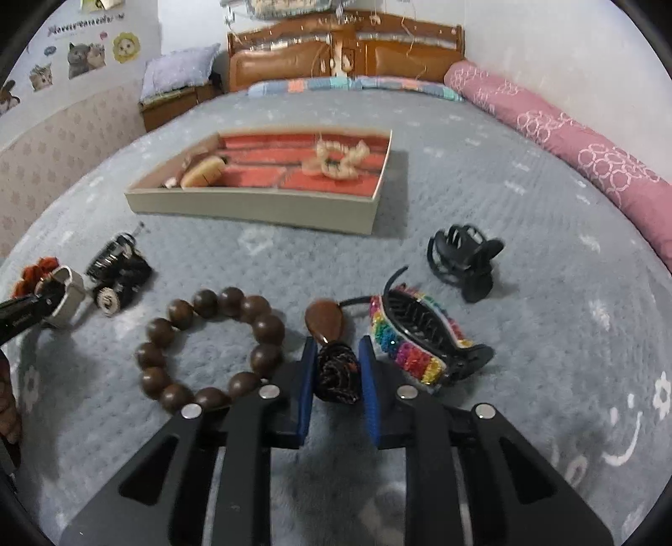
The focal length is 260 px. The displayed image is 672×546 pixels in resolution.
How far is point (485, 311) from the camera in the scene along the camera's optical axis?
0.15 metres

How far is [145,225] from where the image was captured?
0.24m

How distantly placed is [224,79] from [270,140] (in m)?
1.83

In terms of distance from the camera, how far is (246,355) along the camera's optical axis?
13.6cm

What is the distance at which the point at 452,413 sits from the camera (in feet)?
0.22

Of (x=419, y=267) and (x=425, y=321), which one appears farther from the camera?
(x=419, y=267)

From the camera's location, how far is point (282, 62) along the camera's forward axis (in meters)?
1.34

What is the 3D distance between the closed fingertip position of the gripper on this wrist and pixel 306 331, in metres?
0.03

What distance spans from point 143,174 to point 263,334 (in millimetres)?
487

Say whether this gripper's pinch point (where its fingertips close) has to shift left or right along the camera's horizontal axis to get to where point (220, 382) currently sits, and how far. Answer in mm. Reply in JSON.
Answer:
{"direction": "left", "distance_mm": 64}

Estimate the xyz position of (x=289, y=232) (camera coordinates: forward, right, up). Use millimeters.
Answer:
(220, -41, 37)

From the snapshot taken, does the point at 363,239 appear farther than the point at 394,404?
Yes

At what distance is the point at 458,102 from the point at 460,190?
1243mm

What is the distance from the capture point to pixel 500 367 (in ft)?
0.39

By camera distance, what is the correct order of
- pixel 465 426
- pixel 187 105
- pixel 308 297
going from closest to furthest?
pixel 465 426
pixel 308 297
pixel 187 105

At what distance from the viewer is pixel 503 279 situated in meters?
0.17

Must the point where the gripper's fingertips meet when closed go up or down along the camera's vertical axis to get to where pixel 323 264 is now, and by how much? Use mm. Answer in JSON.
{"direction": "up", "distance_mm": 45}

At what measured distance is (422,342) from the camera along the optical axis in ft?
0.38

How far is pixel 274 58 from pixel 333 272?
78.15 inches

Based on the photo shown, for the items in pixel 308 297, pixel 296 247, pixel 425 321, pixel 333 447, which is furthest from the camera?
pixel 296 247

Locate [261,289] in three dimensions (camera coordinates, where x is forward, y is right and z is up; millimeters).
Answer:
(174, -52, -10)

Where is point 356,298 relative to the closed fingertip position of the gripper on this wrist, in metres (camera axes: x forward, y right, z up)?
(0.031, 0.011, 0.022)

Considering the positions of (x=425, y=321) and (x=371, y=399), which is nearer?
(x=371, y=399)

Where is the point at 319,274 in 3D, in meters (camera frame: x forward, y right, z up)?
(0.183, -0.012, 0.001)

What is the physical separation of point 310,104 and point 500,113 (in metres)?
0.79

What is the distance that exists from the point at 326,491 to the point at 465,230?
0.577 ft

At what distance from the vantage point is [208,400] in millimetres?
100
